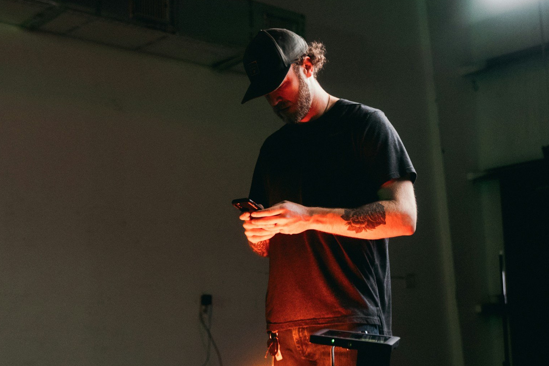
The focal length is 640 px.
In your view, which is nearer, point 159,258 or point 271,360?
point 271,360

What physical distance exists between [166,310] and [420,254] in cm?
244

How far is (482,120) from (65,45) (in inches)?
154

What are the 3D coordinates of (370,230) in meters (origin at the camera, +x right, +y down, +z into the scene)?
(0.24, 0.12, 1.60)

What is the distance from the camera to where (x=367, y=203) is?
5.67ft

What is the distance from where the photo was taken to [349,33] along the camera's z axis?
18.1ft

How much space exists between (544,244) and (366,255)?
410 cm

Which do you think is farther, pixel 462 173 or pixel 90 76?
pixel 462 173

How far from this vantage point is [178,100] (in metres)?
4.48

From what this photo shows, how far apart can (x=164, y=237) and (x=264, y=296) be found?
0.86m

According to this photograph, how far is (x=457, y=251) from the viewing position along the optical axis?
5776 mm

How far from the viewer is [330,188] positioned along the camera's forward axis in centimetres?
180

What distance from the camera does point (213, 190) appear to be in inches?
179

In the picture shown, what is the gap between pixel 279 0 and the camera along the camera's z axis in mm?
5079

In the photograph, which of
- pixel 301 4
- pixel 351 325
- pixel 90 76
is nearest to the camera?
pixel 351 325

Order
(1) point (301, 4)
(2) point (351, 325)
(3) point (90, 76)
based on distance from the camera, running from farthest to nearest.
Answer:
(1) point (301, 4) → (3) point (90, 76) → (2) point (351, 325)

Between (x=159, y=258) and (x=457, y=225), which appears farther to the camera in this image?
(x=457, y=225)

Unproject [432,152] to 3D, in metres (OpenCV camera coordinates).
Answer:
(1.48, -0.29, 5.95)

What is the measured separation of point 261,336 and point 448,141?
2671 mm

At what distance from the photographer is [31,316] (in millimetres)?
3765

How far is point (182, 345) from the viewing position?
4.23m

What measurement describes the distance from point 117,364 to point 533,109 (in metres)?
4.11

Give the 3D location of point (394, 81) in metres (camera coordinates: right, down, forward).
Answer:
(1.09, -0.92, 5.79)
